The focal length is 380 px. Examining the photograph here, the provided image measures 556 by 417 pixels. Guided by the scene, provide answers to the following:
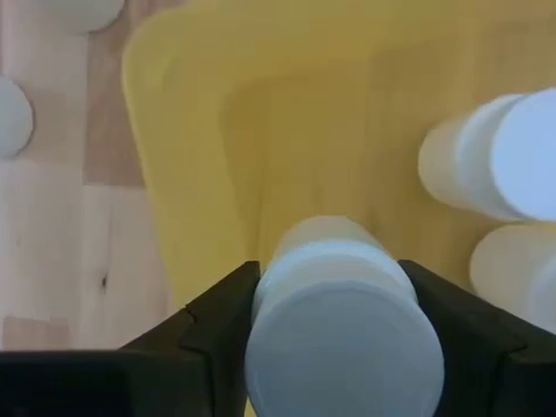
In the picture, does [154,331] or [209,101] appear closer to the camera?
[154,331]

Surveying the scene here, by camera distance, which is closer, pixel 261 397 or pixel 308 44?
pixel 261 397

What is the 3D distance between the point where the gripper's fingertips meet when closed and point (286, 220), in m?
0.071

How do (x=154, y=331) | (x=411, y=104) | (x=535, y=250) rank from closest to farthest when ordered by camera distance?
(x=154, y=331)
(x=535, y=250)
(x=411, y=104)

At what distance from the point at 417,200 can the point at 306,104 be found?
0.067m

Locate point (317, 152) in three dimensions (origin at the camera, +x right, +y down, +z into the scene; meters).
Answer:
(0.019, -0.026, 0.173)

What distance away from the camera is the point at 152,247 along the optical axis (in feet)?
0.615

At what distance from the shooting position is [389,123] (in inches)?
6.60

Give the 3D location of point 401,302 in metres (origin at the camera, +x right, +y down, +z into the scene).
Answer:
(0.022, 0.017, 0.065)

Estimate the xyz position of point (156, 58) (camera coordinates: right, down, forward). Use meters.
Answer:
(-0.057, -0.071, 0.178)

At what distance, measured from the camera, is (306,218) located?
0.177 meters

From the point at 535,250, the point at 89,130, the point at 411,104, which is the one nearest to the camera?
the point at 535,250

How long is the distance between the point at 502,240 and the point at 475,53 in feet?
0.270

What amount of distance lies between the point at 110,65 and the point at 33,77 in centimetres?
4.0

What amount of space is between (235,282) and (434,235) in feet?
0.379

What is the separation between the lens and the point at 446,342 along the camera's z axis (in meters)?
0.072

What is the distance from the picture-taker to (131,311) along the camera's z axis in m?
0.192

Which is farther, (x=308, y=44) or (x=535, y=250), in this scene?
(x=308, y=44)

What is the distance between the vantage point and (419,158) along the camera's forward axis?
0.542 ft

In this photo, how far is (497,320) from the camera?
0.219ft

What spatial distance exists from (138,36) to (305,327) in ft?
0.549

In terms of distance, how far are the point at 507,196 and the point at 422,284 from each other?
36 millimetres

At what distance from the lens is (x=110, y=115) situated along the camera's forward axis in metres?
0.184

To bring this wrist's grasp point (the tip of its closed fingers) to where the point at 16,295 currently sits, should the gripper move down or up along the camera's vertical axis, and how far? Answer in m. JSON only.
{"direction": "down", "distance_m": 0.027}

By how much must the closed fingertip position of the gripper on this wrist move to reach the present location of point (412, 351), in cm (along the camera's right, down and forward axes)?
(0.9, 0.6, -4.4)

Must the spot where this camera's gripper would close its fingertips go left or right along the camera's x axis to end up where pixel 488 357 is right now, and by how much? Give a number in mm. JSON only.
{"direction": "right", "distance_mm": 20}

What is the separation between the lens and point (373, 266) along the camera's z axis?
0.246 feet
